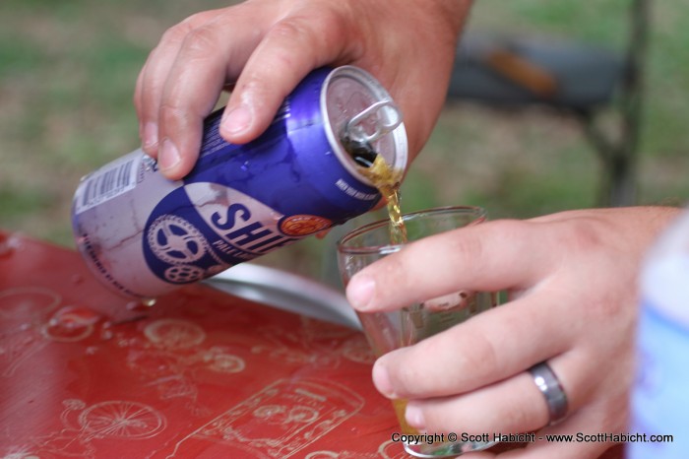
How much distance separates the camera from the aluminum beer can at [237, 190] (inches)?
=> 22.6in
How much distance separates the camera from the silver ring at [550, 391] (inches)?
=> 19.7in
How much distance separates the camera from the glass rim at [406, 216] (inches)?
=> 22.6in
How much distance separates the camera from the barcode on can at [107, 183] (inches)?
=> 25.2in
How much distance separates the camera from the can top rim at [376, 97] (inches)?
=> 23.1in
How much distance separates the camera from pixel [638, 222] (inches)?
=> 20.9in
